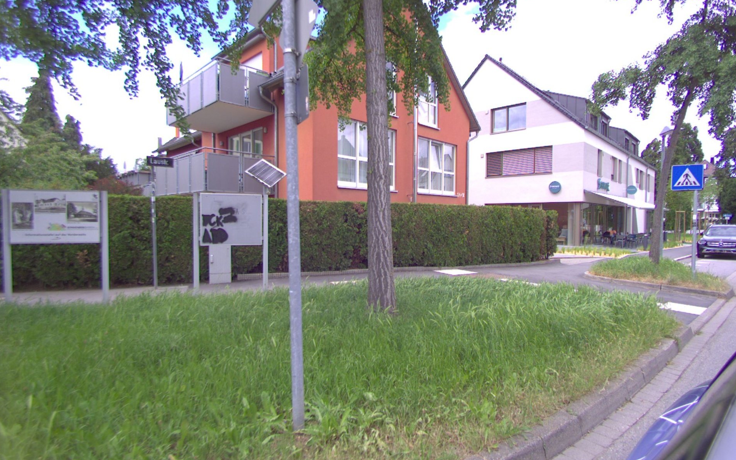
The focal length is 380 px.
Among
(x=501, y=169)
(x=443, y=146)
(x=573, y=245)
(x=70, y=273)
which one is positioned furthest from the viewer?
(x=501, y=169)

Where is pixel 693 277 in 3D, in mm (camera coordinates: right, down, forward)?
(7502, 1038, 8958)

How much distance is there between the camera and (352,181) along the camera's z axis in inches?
517

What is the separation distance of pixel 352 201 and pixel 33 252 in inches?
326

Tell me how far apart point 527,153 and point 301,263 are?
2096 cm

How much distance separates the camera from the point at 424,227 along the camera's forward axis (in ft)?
35.3

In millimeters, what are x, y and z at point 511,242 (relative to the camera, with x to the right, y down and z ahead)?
(4548, 378, 12230)

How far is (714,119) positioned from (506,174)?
18.6 m

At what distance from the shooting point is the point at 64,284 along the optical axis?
8293 mm

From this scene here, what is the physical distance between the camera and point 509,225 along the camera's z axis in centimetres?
1215

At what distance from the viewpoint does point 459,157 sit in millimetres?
17612

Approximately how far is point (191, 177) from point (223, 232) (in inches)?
280

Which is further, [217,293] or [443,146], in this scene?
[443,146]

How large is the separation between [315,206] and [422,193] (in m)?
7.14

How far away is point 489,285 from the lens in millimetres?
6480

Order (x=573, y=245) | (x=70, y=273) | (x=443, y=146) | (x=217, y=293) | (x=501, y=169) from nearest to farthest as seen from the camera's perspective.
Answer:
(x=217, y=293), (x=70, y=273), (x=443, y=146), (x=573, y=245), (x=501, y=169)

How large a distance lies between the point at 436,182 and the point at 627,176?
23.2m

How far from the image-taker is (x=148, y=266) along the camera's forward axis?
8480 mm

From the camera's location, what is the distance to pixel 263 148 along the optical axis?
13.8 meters

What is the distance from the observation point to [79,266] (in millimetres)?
8092

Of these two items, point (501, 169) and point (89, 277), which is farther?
point (501, 169)

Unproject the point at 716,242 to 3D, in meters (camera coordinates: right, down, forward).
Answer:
(16.49, 0.55, 18.37)

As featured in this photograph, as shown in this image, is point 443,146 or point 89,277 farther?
point 443,146
